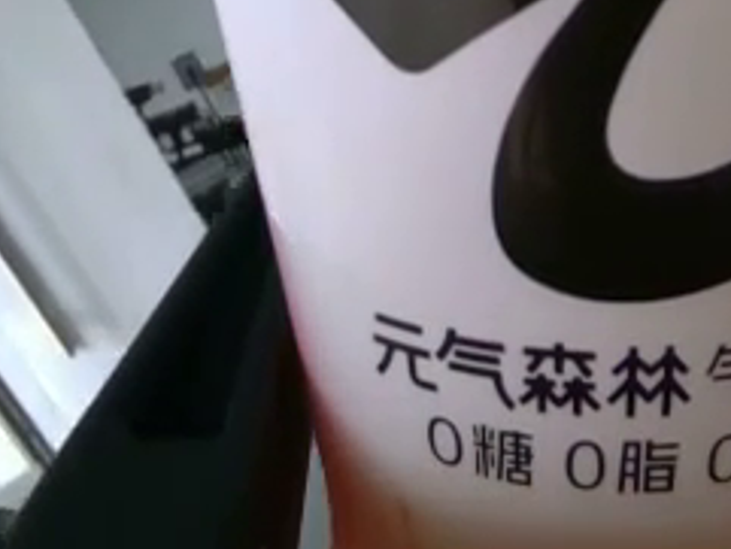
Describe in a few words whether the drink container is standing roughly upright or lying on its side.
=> Roughly upright, slightly tilted
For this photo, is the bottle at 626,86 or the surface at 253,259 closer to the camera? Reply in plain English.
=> Should be the bottle at 626,86.
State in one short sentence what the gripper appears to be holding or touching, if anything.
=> The dark part at the left seems to be against the labelled drink container, but whether it is gripping it is unclear.
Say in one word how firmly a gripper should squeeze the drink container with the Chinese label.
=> Gently
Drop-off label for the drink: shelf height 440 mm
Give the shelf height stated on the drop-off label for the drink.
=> 440 mm
